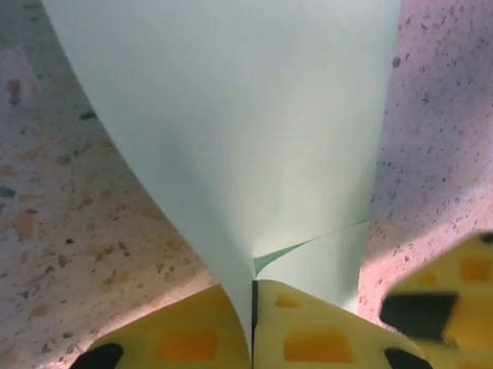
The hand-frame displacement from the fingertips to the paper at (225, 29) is 0.6 centimetres left, 5.7 centimetres up and 2.2 centimetres forward.
